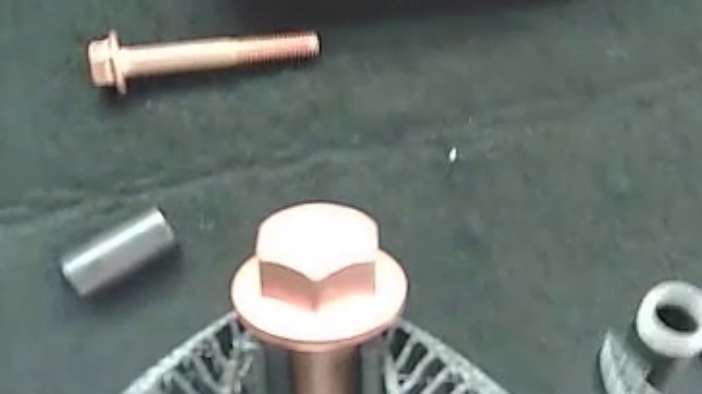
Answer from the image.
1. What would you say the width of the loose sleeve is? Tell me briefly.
I'd put it at 0.015m.
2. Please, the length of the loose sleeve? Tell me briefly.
I'd put the loose sleeve at 0.035m.
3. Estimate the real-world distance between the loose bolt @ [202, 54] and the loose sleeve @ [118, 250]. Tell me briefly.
~0.071m
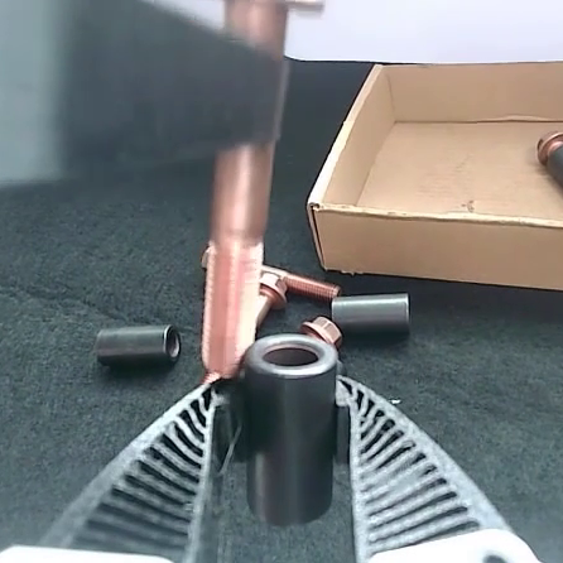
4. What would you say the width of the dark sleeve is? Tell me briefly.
I'd put it at 0.019m.
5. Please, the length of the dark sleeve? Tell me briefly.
I'd put the dark sleeve at 0.042m.
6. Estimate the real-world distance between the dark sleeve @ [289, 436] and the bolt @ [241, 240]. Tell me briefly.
~0.041m
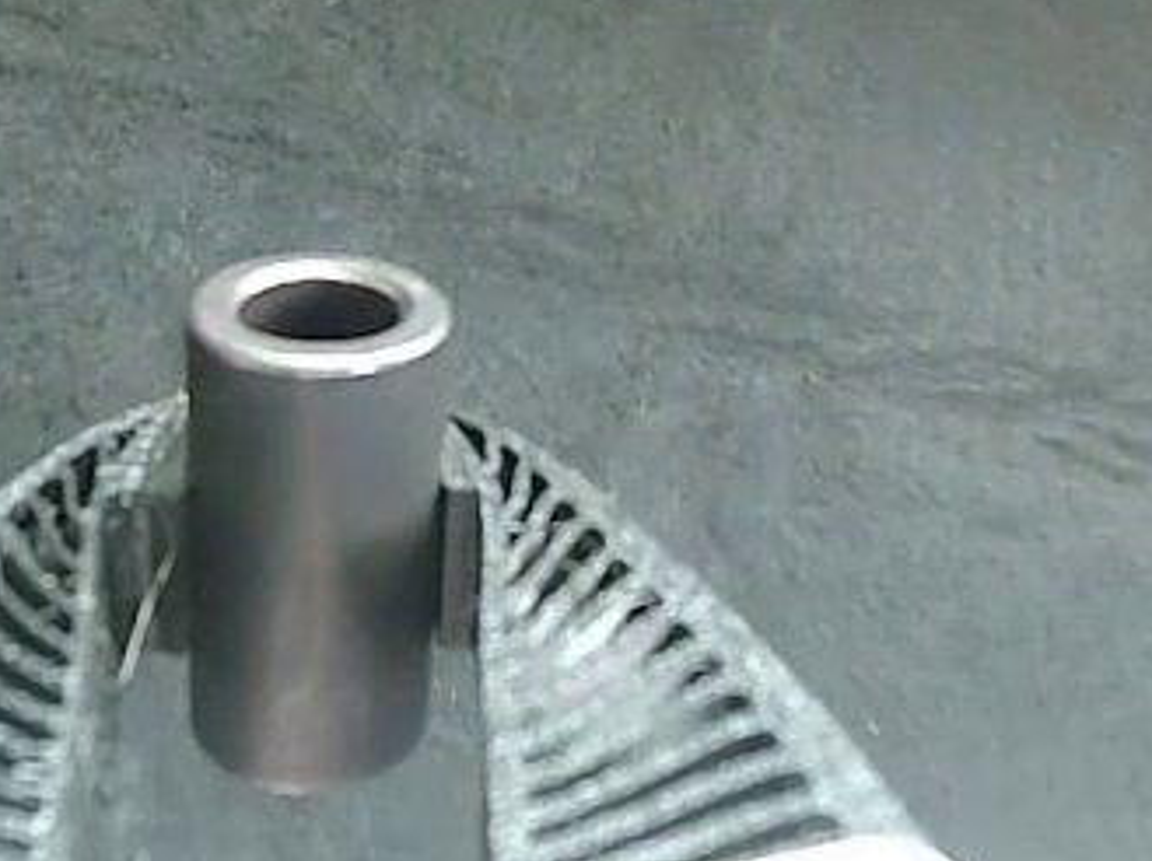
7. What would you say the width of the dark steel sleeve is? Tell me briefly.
I'd put it at 0.019m.
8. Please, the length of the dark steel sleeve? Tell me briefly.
I'd put the dark steel sleeve at 0.042m.
